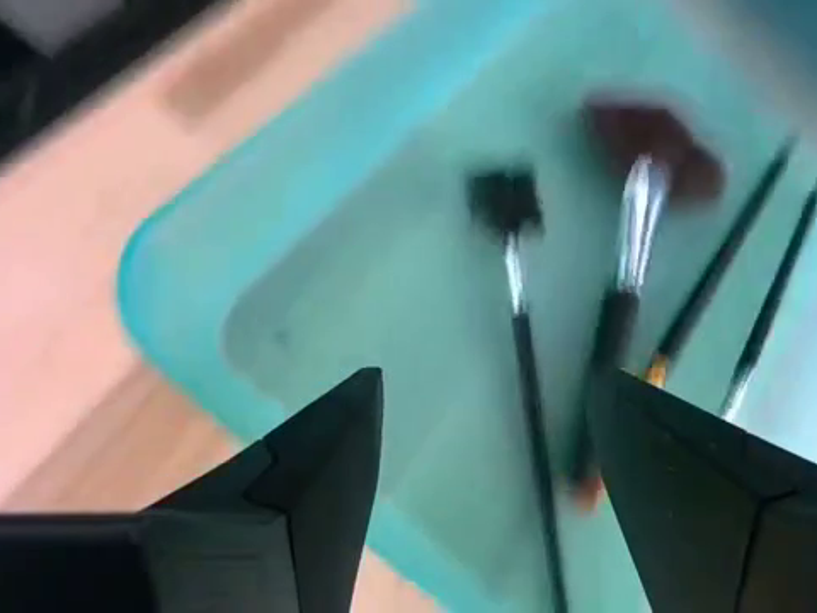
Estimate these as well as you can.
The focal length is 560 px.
To get the dark-handled fan brush at (683, 322) out of the picture by the longest sideways route, do I slide it right or left? -> left
If the picture stays fixed, which way must the frame move to put the dark-handled fan brush at (683, 322) in the centre, right or left? -> right
